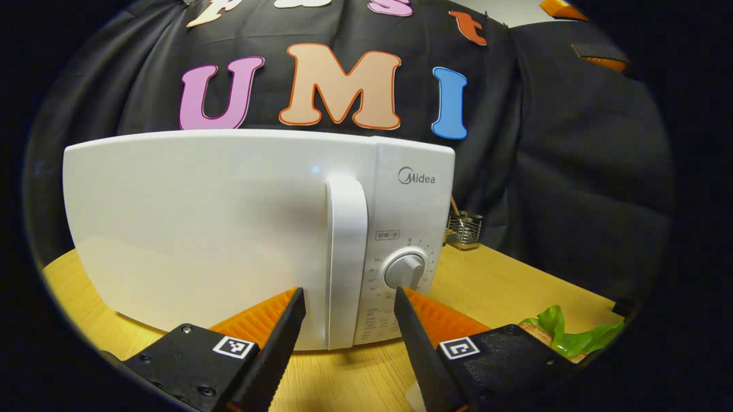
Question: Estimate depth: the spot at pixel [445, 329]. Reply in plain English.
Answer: From the viewpoint of this photo, the spot at pixel [445, 329] is 9.0 centimetres away.

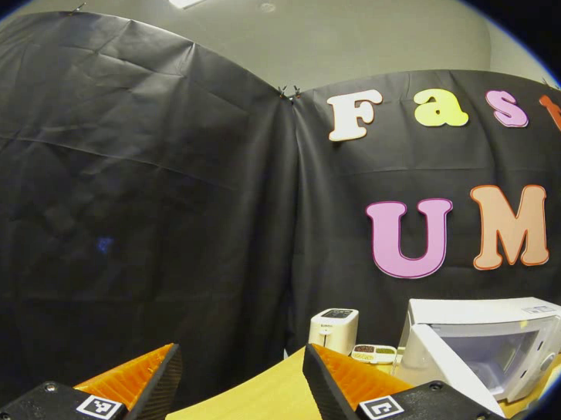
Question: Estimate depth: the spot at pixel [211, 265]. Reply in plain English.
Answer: From the viewpoint of this photo, the spot at pixel [211, 265] is 65.0 centimetres away.

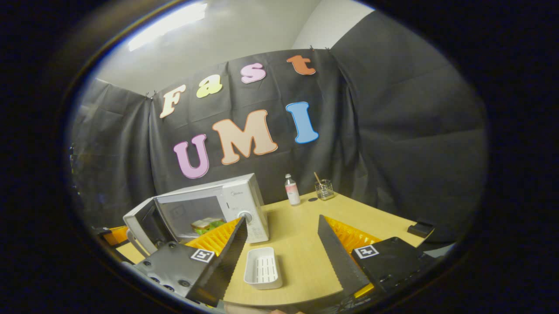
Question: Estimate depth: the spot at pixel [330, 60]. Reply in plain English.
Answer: From the viewpoint of this photo, the spot at pixel [330, 60] is 81.9 centimetres away.

